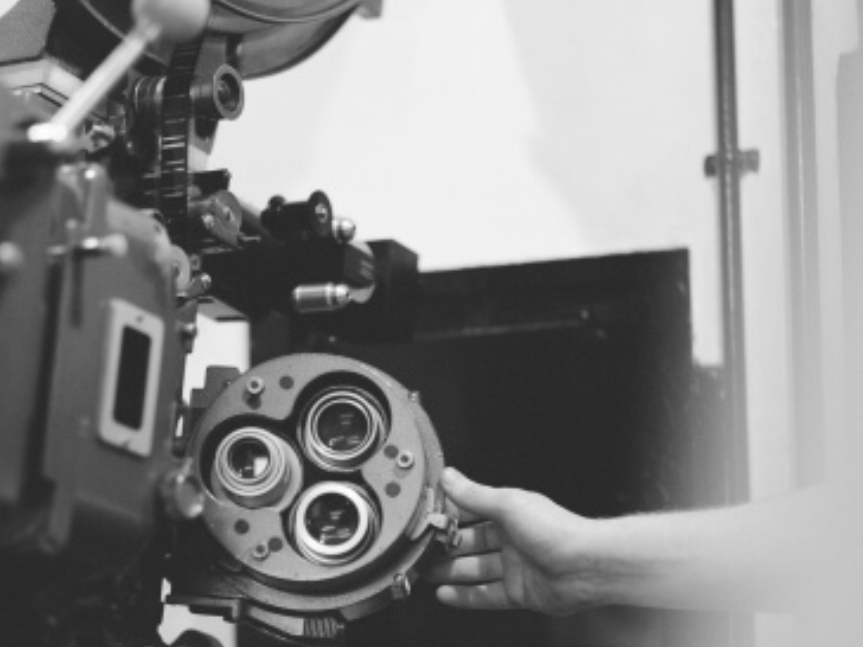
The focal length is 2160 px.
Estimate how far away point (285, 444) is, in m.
1.743
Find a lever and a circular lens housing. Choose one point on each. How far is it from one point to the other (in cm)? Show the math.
Lever: pixel (150, 24), depth: about 144.9 cm
Circular lens housing: pixel (333, 522), depth: about 174.2 cm
Gap in the image plane: about 36.5 cm
Depth gap = 174.2 - 144.9 = 29.3 cm
Distance = sqrt(gap in the image plane^2 + depth gap^2) = sqrt(36.5^2 + 29.3^2) = 46.8 cm
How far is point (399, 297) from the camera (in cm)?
195.6
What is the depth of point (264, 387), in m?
1.765
